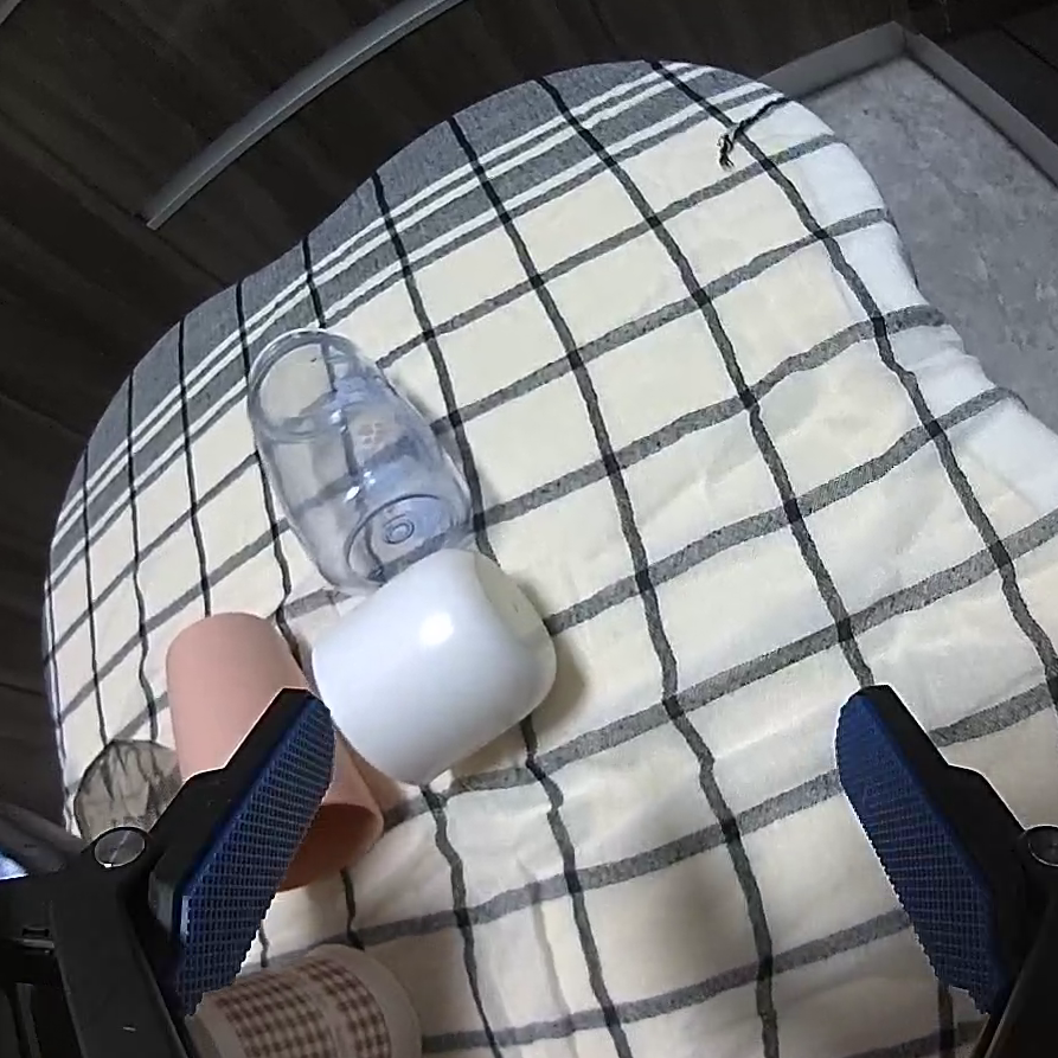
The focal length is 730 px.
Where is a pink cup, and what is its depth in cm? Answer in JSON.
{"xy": [228, 662], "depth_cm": 26.6}
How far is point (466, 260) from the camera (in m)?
0.36
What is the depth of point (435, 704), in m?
0.22
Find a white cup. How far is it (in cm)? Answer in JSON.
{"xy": [438, 662], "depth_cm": 22.1}
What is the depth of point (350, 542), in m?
0.28
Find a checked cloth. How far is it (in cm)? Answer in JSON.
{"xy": [754, 486], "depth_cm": 26.1}
